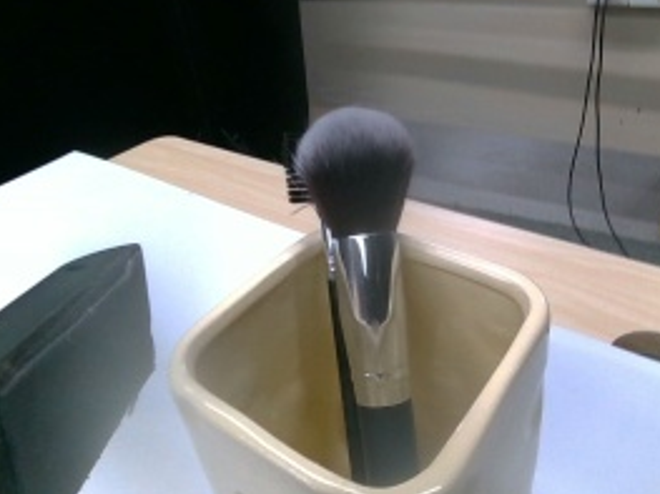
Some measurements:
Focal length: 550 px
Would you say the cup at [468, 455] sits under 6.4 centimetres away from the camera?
No
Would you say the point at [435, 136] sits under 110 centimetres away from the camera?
No
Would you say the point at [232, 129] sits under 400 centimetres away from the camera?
Yes
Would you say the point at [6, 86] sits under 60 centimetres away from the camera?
No
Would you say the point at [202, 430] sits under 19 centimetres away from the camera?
Yes
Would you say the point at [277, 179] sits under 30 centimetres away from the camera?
No
